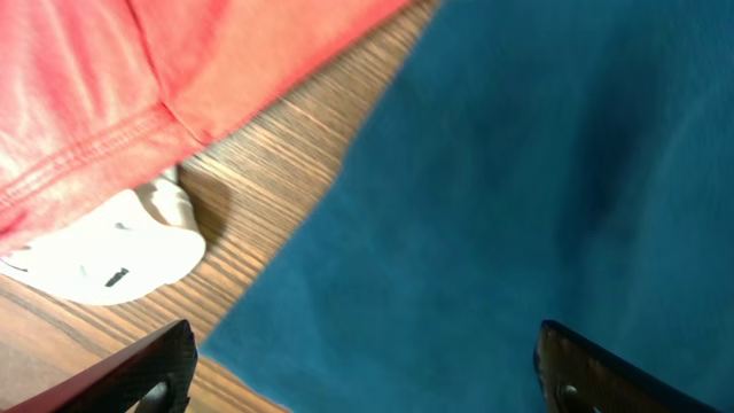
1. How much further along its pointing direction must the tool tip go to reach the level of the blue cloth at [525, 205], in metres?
0.051 m ahead.
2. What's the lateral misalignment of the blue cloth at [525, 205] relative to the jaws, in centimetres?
My estimate is 5.9 cm right.
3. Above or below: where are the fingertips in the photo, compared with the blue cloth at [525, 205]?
In the photo, the fingertips are below the blue cloth at [525, 205].
